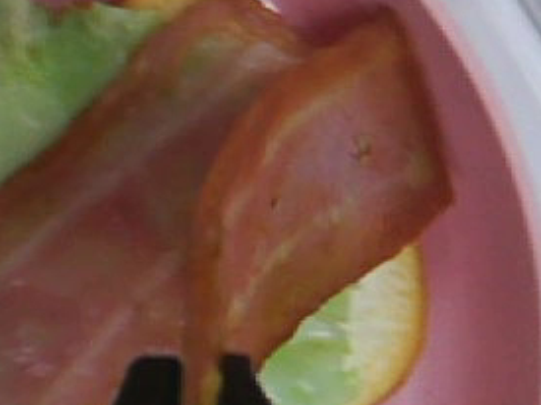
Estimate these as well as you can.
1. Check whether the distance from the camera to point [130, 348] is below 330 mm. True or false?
True
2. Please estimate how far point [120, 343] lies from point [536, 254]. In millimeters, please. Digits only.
84
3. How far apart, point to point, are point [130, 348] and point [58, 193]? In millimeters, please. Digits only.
30
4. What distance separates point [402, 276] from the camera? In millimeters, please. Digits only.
197
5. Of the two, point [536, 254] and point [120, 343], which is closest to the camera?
point [120, 343]
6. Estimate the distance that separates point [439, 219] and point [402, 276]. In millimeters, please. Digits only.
17
